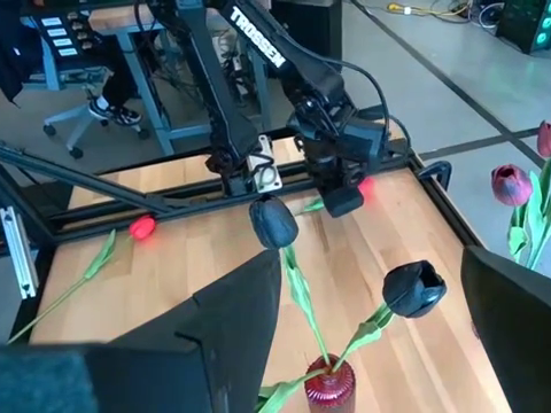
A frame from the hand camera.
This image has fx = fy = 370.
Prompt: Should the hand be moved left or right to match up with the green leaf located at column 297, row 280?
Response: left

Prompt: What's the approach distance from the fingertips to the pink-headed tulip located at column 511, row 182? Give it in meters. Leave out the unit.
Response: 0.20

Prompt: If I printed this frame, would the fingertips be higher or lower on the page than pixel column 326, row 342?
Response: higher

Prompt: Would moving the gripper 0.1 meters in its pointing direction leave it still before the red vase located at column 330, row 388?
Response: yes

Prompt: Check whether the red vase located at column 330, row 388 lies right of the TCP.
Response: no

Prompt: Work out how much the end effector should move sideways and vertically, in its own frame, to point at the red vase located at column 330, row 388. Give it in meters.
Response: left by 0.01, down by 0.27

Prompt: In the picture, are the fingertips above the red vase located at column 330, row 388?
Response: yes

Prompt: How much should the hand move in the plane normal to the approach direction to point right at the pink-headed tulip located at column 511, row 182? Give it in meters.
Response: right by 0.14, down by 0.04

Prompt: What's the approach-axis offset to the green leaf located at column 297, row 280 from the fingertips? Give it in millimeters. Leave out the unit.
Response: 187

